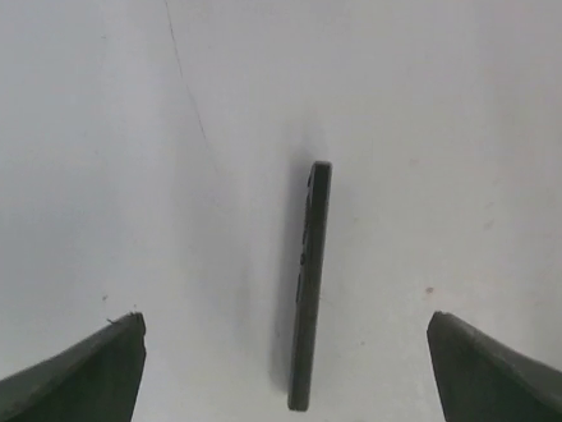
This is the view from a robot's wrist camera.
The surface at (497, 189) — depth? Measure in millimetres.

334 mm

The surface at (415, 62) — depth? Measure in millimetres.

348 mm

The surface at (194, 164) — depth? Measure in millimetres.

344 mm

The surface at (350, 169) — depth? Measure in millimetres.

339 mm

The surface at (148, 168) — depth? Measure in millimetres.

345 mm

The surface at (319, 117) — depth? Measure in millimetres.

345 mm

